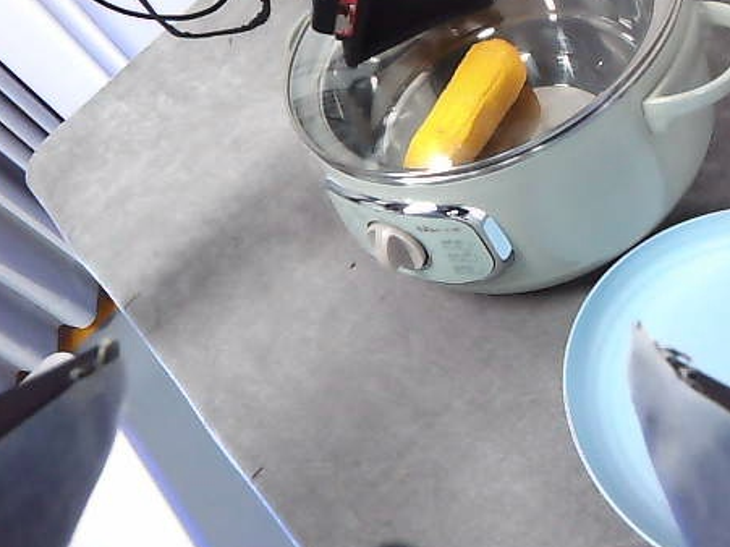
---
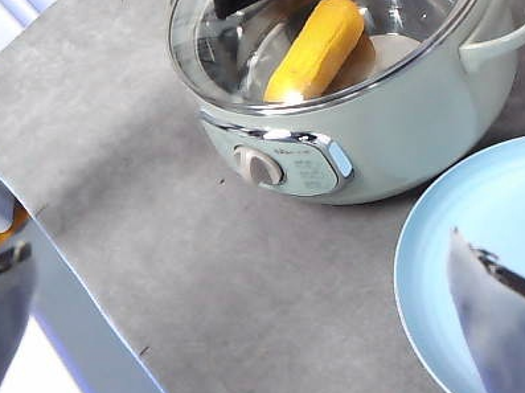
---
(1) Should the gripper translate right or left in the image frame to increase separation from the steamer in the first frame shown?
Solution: Left.
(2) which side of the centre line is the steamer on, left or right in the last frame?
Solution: Right.
